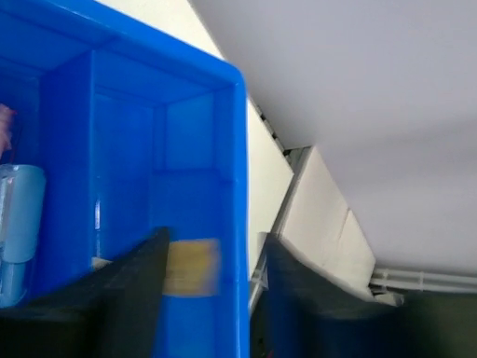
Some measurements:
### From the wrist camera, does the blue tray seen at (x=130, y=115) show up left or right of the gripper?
left

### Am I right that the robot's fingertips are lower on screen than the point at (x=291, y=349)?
no

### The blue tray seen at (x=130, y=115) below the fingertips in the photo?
no

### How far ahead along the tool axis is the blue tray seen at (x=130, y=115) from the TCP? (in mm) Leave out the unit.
122

